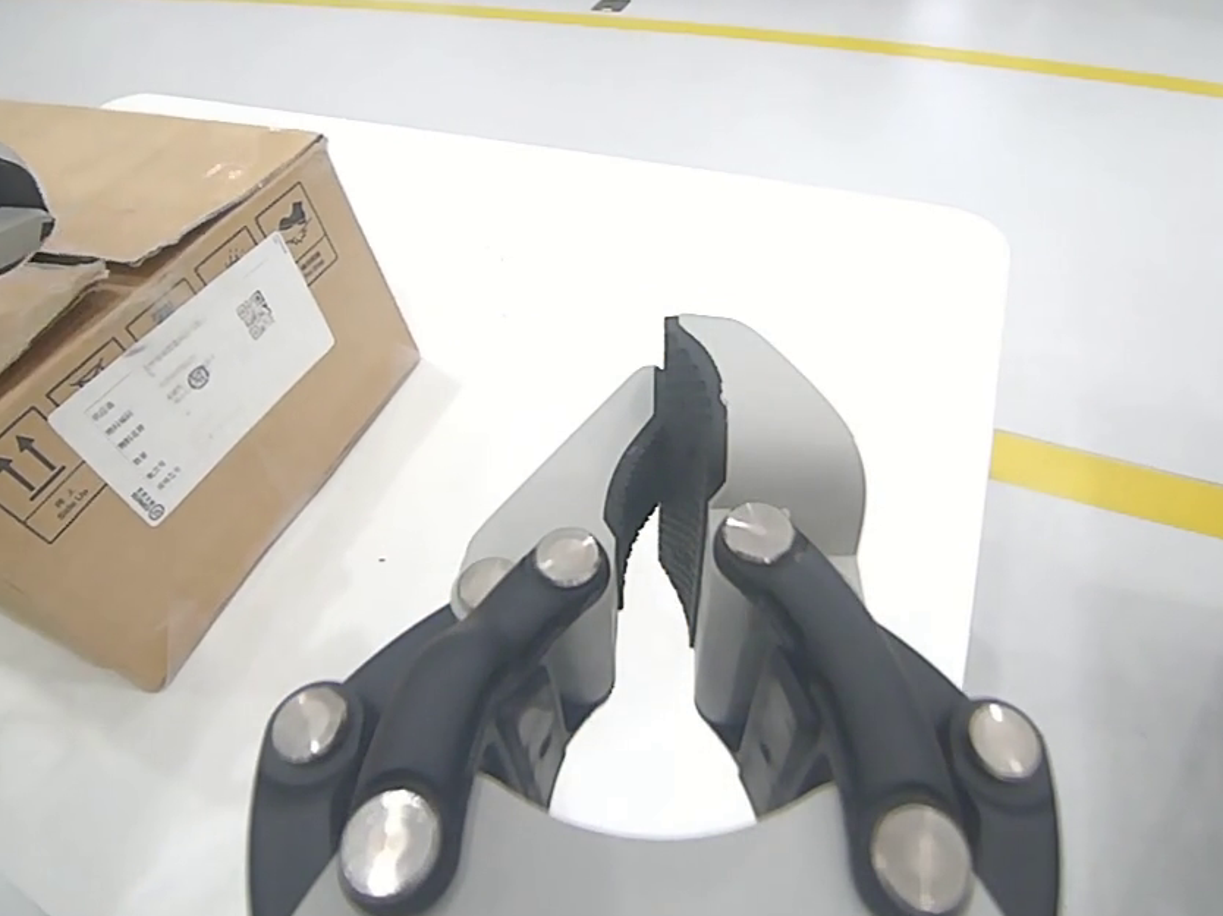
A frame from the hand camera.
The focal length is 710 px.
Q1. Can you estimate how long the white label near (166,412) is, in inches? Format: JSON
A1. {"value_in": 5.0}

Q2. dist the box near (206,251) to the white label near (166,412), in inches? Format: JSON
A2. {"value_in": 2.9}

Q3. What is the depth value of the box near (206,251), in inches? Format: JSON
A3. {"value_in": 12.3}

